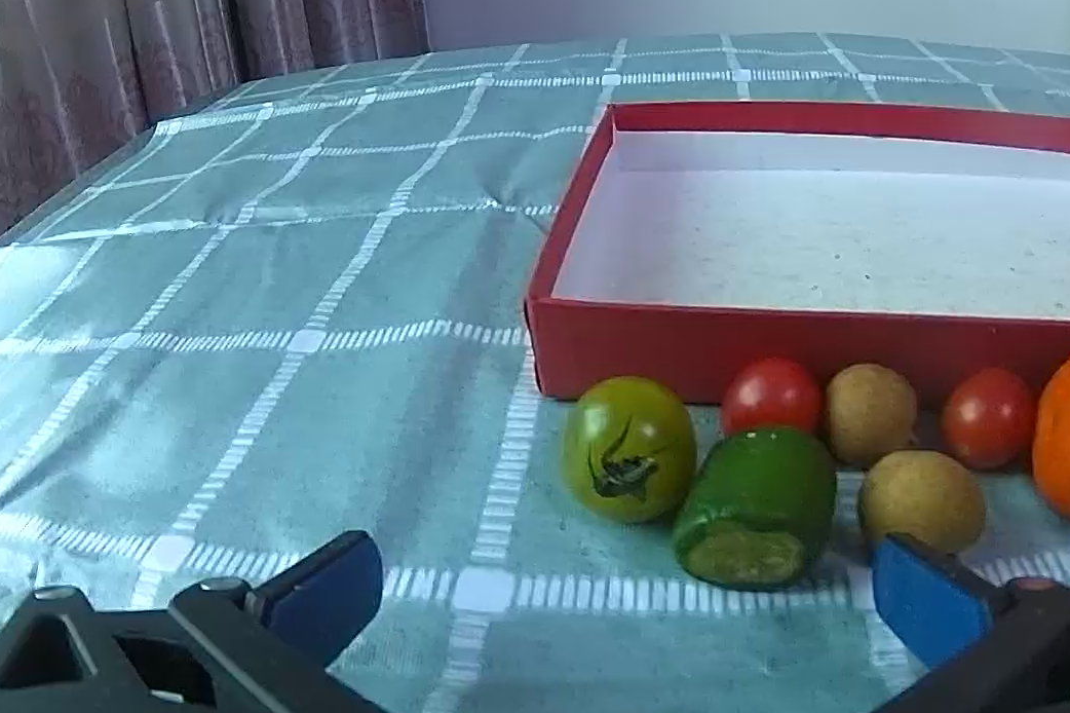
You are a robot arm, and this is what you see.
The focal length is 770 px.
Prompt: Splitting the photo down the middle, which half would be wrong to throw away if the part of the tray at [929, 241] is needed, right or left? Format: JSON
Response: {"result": "right"}

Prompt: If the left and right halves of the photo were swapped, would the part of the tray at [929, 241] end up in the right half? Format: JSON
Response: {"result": "no"}

